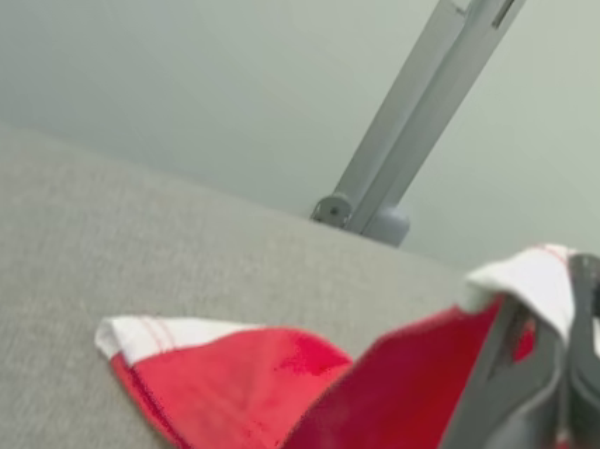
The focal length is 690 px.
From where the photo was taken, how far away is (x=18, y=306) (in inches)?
11.90

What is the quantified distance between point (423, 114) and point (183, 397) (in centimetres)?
47.9

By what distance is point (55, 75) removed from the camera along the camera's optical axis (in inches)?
26.43

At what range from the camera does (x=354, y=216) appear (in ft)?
2.462

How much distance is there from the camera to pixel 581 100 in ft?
2.219

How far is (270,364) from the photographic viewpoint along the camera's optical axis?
288mm

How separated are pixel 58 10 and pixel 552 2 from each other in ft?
1.391

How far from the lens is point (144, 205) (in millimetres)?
399

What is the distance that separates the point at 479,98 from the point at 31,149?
1.395 ft

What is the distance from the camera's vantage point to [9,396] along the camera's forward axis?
267 mm

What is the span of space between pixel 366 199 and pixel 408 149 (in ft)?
0.237

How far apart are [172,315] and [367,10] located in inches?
15.66

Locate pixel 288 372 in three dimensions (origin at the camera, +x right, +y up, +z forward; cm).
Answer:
(-0.3, -5.9, 28.6)

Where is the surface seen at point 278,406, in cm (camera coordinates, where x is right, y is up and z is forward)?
(-0.7, -6.8, 27.1)

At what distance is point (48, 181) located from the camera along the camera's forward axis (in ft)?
1.251

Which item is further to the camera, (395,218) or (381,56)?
(395,218)

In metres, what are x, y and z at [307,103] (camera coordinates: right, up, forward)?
(0.010, 0.116, 0.681)

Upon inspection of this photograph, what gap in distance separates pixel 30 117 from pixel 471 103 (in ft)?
1.287

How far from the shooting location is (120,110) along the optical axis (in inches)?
27.10
